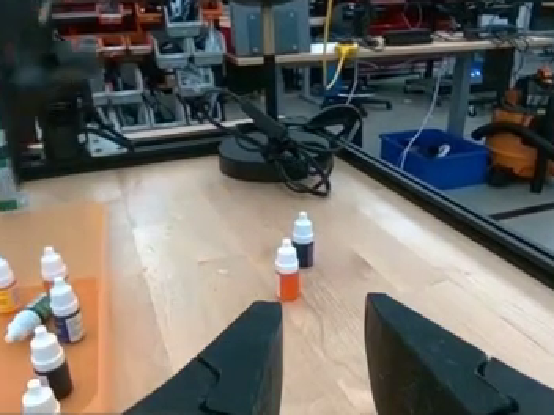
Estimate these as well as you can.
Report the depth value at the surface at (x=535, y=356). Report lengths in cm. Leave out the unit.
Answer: 32.4
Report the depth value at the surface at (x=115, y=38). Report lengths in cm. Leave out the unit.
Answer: 219.3
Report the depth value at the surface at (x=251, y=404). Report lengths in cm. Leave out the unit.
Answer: 6.0
